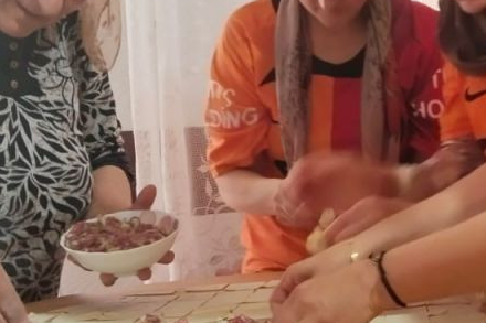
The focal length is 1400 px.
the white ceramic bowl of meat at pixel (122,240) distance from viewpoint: 6ft
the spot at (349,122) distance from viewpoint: 8ft
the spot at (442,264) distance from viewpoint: 5ft
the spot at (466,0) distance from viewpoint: 7ft
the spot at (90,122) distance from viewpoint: 7ft
